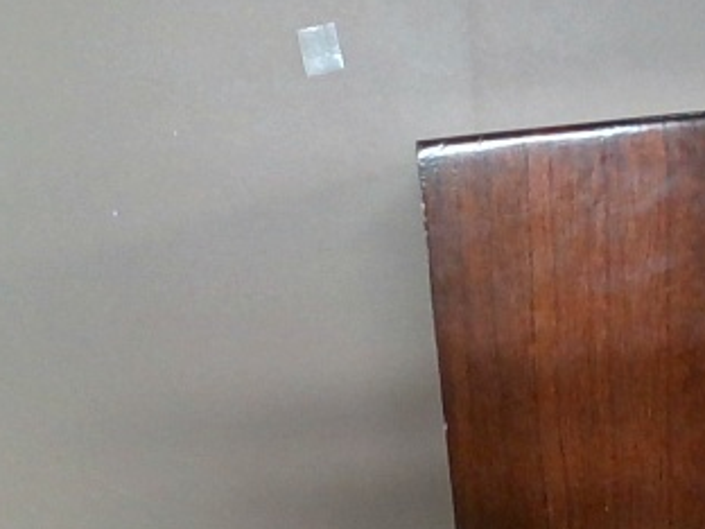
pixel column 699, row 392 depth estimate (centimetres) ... 33.2
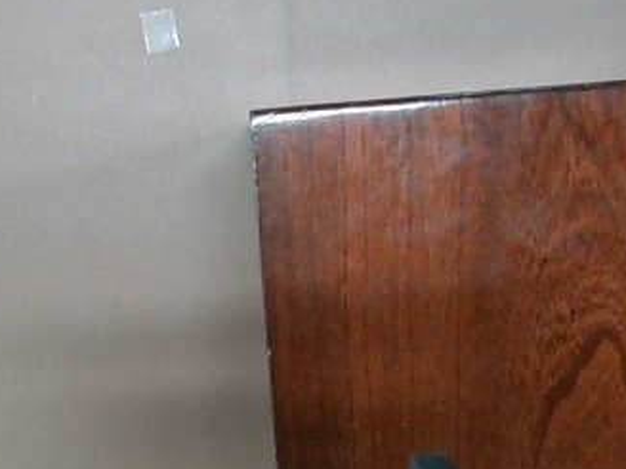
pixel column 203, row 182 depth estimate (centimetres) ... 54.0
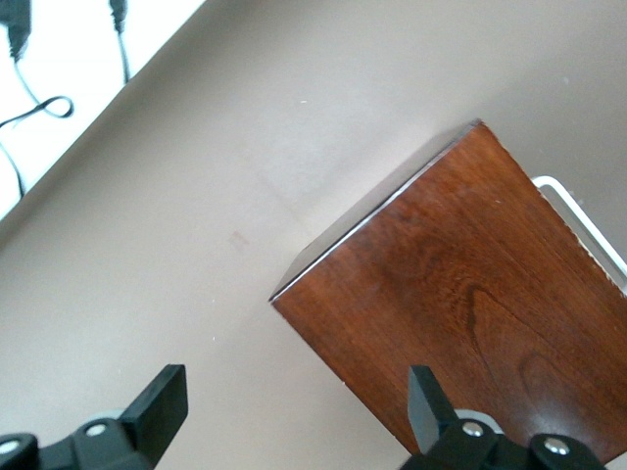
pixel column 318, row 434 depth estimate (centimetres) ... 62.7
